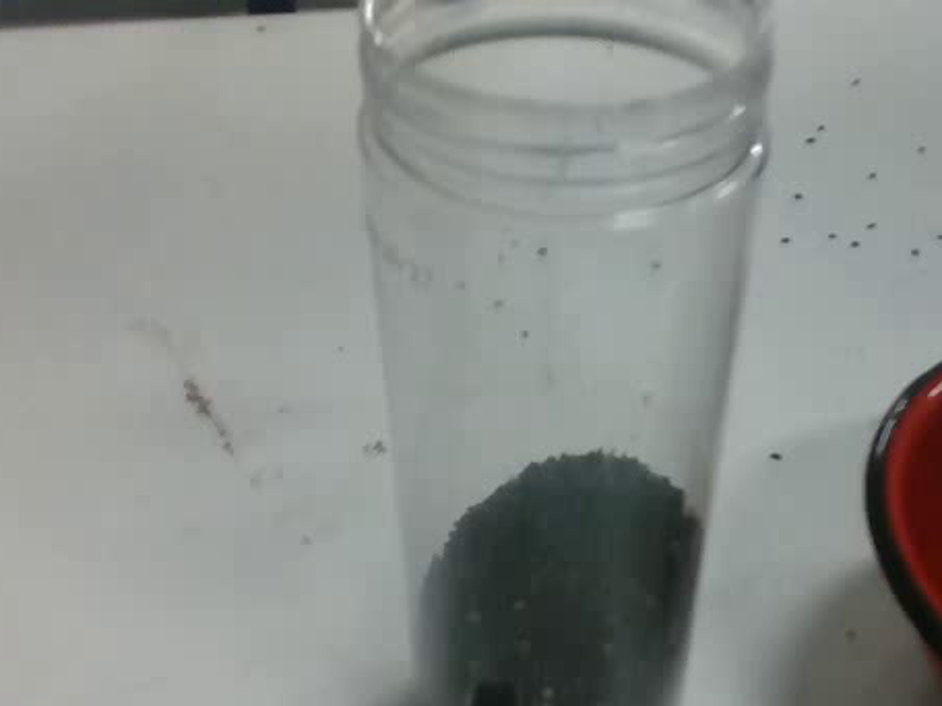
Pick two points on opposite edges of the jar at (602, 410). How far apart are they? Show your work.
Real size ≈ 5.7 cm
Edges: (389, 410), (721, 410)
Apparent size = 721 - 389 = 332 px
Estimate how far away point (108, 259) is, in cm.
44.1
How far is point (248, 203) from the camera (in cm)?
47.1
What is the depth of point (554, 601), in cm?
22.6
